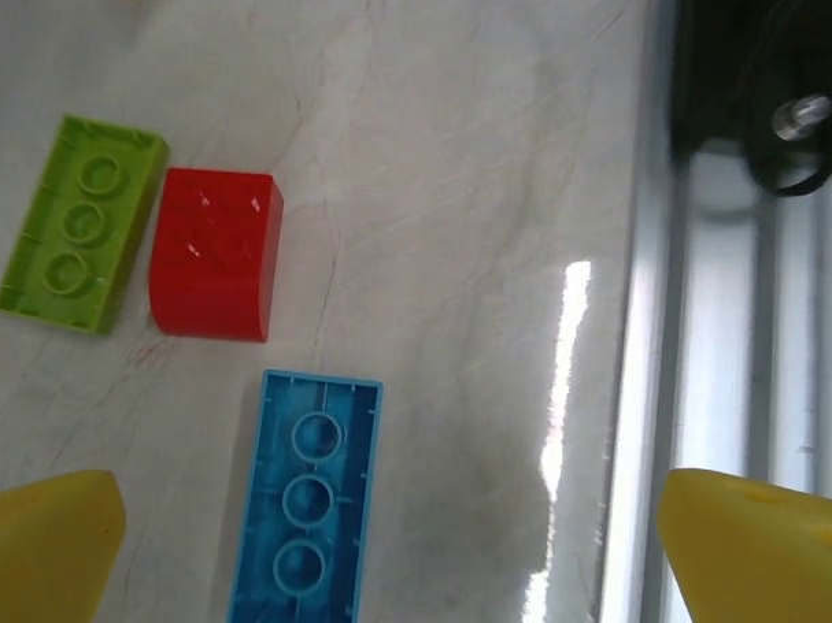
For the lime brick at (80, 226) to be kept by the crop, which half of the frame should be trimmed off, left or right?
Options: right | left
Answer: right
Which way should the red brick at (215, 255) be pushed to move it toward the nearest side edge of the photo, right or left?
Options: left | right
Answer: left
Held up as a printed transparency and seen from its printed side, which side of the red brick at (215, 255) would the lime brick at (80, 226) be on, right or left?
Options: right | left
Answer: left
